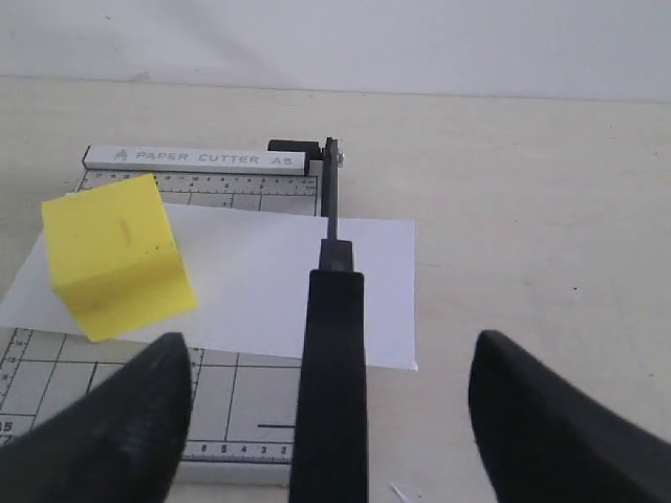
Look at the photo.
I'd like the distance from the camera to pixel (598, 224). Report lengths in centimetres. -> 40.5 centimetres
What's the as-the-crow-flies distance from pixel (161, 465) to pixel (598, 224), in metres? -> 0.390 metres
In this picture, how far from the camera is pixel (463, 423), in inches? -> 12.1 inches
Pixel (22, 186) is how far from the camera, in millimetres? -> 430 millimetres
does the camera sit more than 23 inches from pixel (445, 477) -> Nope
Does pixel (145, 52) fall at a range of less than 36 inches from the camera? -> Yep
